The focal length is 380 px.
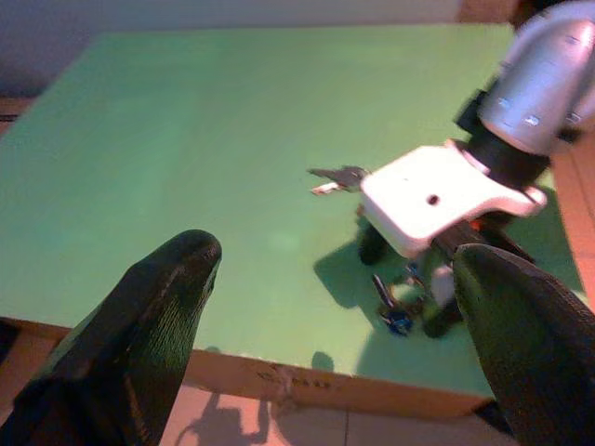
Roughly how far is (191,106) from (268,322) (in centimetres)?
27.3

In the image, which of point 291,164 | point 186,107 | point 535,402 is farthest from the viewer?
point 186,107

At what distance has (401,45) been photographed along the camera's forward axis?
0.46 meters

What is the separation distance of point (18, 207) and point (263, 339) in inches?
11.00

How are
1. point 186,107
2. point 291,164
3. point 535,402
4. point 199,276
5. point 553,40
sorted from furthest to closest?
point 186,107, point 291,164, point 553,40, point 199,276, point 535,402

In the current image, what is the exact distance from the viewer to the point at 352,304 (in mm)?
272

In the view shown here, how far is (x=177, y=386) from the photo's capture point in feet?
0.26

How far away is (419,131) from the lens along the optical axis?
0.36 meters

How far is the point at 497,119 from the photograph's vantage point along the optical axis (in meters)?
0.19

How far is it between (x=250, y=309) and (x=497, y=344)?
212 mm

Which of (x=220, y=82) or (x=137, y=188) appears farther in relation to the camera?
(x=220, y=82)

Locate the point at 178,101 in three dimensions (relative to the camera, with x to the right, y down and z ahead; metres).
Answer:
(-0.138, -0.141, 0.428)

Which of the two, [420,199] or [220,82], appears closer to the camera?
[420,199]

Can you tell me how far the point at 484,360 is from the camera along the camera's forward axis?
0.284ft

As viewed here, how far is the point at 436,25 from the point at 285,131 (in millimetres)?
269

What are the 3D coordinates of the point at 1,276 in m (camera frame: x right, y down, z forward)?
(-0.249, 0.043, 0.313)

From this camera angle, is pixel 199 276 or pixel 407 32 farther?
pixel 407 32

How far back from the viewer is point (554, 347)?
6.2 centimetres

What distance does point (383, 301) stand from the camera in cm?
26.6

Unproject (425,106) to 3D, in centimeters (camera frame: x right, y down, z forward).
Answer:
(13.0, -12.3, 38.7)

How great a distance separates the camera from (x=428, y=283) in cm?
26.6

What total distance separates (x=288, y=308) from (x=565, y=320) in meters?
0.22

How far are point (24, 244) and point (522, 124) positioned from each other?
387 mm
